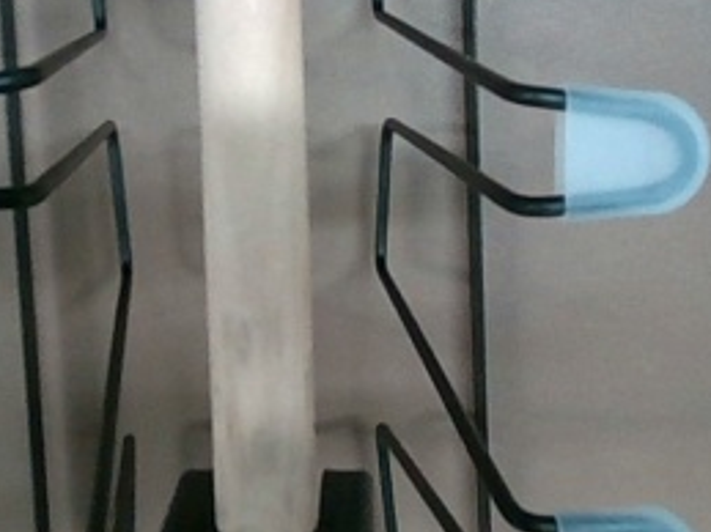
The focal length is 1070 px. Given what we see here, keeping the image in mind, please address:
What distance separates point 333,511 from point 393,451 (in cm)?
18.1

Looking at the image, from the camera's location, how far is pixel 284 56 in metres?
0.127

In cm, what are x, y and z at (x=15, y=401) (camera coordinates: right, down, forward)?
(-10.2, 4.0, 32.3)

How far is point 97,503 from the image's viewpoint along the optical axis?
327mm

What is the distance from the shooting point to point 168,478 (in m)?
0.330

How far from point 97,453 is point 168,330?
0.044 meters

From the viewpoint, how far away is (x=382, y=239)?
1.039 ft

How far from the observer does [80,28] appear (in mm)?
300

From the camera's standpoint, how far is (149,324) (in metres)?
0.320

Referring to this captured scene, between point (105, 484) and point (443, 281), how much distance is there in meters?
0.118

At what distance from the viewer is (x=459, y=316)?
326 mm

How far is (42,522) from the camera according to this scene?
328 millimetres

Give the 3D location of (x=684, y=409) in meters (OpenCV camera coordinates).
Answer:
(0.102, 0.044, 0.338)

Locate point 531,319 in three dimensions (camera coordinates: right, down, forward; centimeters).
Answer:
(5.3, 1.5, 32.8)

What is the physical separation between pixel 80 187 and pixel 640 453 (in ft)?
0.620

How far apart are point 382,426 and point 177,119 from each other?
111 millimetres

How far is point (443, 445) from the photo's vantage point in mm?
334
